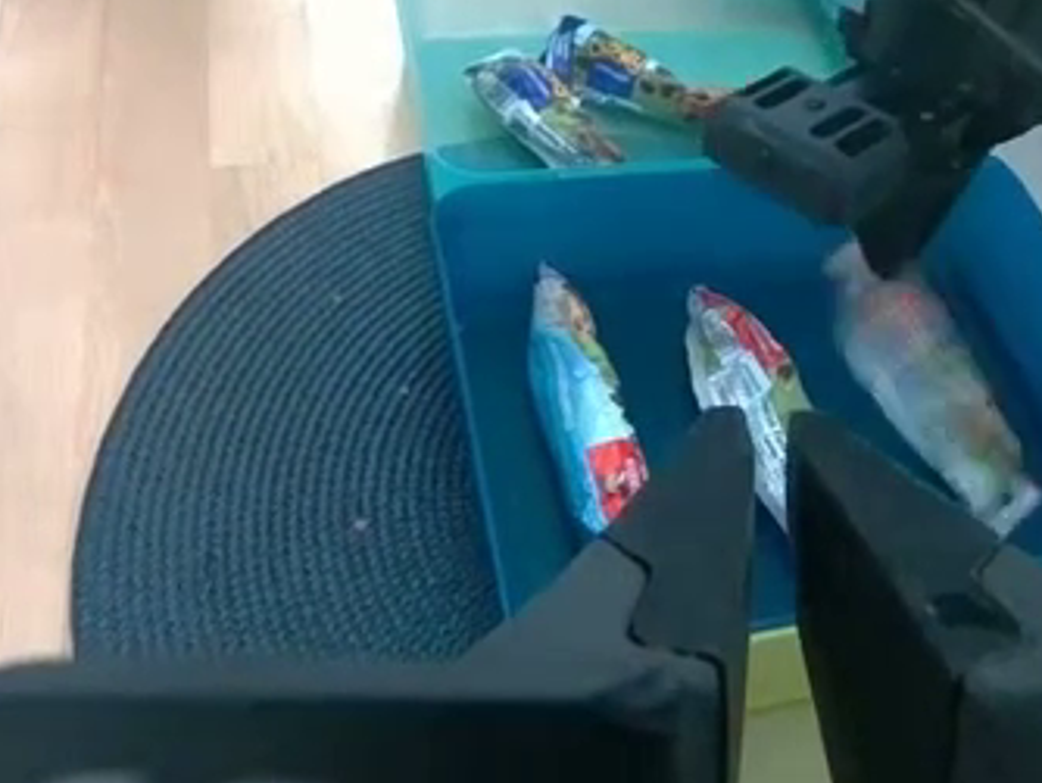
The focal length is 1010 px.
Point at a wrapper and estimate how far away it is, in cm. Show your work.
Position in the image: (578, 394)
Edge pixels: (539, 409), (616, 384)
Apparent size = sqrt((616 - 539)^2 + (409 - 384)^2) = 81 px
Physical size ≈ 3.2 cm
Distance from the camera = focal length * physical size / apparent size = 1010 * 3.2 / 81 = 39.9 cm
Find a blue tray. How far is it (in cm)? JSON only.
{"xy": [647, 232], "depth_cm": 43.8}
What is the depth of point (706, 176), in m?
0.422
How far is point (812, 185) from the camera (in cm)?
29.9
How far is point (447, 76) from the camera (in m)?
0.529
